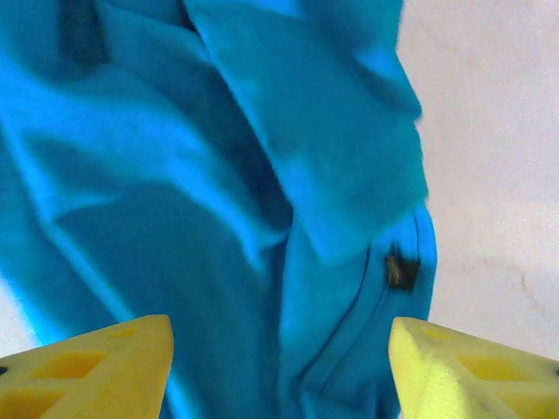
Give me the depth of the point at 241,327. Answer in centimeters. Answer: Maybe 15.0 cm.
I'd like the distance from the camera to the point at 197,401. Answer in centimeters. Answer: 14.5 cm, roughly.
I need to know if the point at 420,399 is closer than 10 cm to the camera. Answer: yes
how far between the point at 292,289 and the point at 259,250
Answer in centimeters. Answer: approx 2.4 cm
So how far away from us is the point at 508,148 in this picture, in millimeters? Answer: Maybe 208 mm.
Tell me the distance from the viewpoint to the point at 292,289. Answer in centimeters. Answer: Around 15.0 cm.
